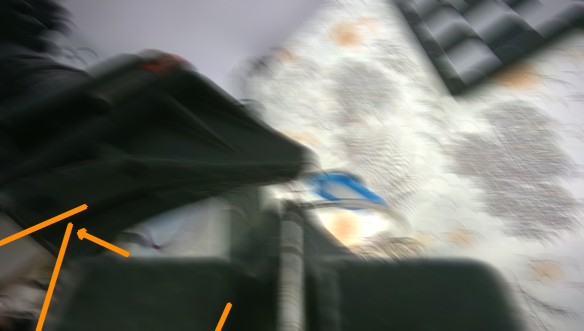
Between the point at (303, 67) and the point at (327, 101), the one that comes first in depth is the point at (327, 101).
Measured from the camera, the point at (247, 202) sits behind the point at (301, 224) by 41.5 cm.
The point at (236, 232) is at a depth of 50.3 cm.
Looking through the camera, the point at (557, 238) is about 21.8 cm away.
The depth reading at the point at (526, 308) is 21.4 cm.
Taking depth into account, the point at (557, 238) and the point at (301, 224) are 22.5 cm apart.
